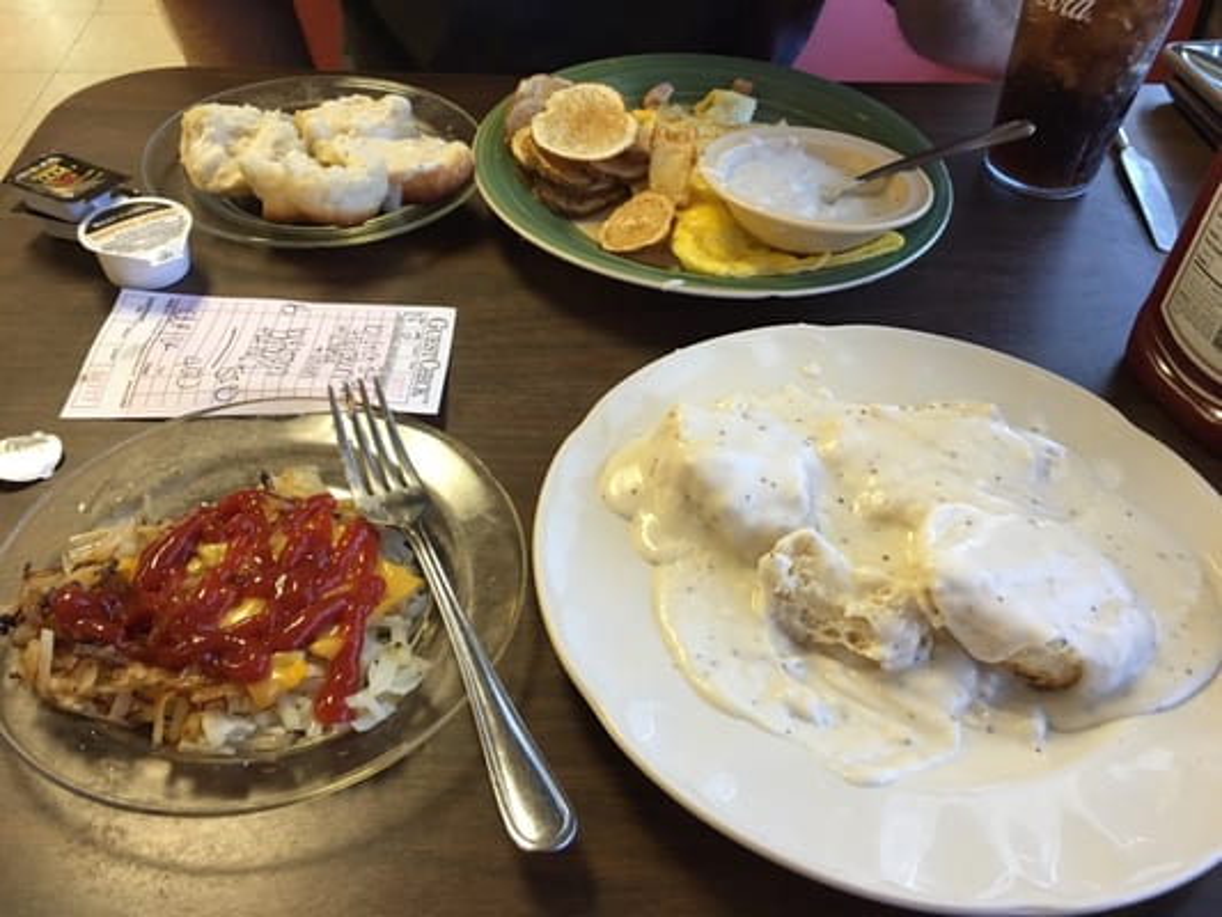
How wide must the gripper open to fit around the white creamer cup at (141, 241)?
The breadth of the white creamer cup at (141, 241) is about 1.9 in.

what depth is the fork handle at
The z-distance from the camera to the fork handle is 20.0 in.

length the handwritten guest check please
Judging from the image, the handwritten guest check is about 6.1 in long.

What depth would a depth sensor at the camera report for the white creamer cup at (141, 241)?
From the viewpoint of this photo, the white creamer cup at (141, 241) is 27.0 in away.

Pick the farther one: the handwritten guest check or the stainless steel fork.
Looking at the handwritten guest check and the stainless steel fork, the one further back is the handwritten guest check.

